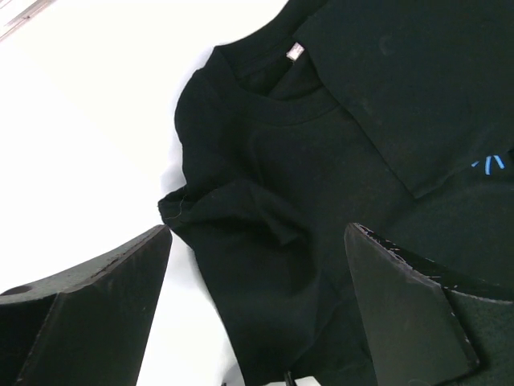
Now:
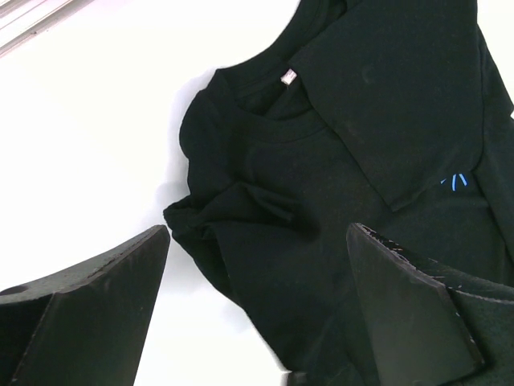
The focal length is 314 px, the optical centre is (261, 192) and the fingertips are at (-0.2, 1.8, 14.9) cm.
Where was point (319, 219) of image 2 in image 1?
[331, 208]
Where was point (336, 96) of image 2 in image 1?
[349, 71]
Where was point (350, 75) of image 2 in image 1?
[365, 46]
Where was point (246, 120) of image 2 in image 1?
[248, 100]
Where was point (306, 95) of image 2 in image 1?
[315, 71]
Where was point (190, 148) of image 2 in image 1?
[185, 133]
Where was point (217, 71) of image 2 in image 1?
[215, 48]
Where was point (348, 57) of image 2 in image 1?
[363, 26]
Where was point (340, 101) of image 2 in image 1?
[353, 77]
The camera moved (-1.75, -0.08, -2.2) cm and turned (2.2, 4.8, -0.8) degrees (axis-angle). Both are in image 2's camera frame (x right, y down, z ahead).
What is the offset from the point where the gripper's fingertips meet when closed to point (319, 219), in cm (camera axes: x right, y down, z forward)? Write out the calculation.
Same point in image 1: (331, 208)
Lens distortion: small
Without the rotation = (331, 208) rotated by (-2.2, -4.8, 0.8) degrees = (304, 221)
Parallax in x = 304 − 319 = -15 px
Pixels from centre = 304 − 261 = 43 px
Depth = (focal length × move right − pixels from centre × move ahead) / parallax = (314 × (-1.75) − 43 × (-2.2)) / (-15) = (-549.5 − (-94.6)) / (-15) = -454.9 / (-15) = 30.3 cm
Right of the camera = (x − centre x) × depth / focal length = (319 − 261) × 30.3 / 314 = 5.6 cm
Down from the camera = (y − centre y) × depth / focal length = (219 − 192) × 30.3 / 314 = 2.6 cm
From the fingertips = (right, down, depth) − fingertips = (5.6, 2.6, 30.3) − (-0.2, 1.8, 14.9) = (5.8, 0.8, 15.4) cm
Between the fingers? no
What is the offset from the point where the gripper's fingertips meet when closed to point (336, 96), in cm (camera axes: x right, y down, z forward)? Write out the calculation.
Same point in image 1: (349, 71)
Lens distortion: small
Without the rotation = (349, 71) rotated by (-2.2, -4.8, 0.8) degrees = (322, 88)
Parallax in x = 322 − 336 = -14 px
Pixels from centre = 322 − 261 = 61 px
Depth = (focal length × move right − pixels from centre × move ahead) / parallax = (314 × (-1.75) − 61 × (-2.2)) / (-14) = (-549.5 − (-134.2)) / (-14) = -415.3 / (-14) = 29.7 cm
Right of the camera = (x − centre x) × depth / focal length = (336 − 261) × 29.7 / 314 = 7.1 cm
Down from the camera = (y − centre y) × depth / focal length = (96 − 192) × 29.7 / 314 = -9.1 cm
From the fingertips = (right, down, depth) − fingertips = (7.1, -9.1, 29.7) − (-0.2, 1.8, 14.9) = (7.3, -10.9, 14.8) cm
Between the fingers? no
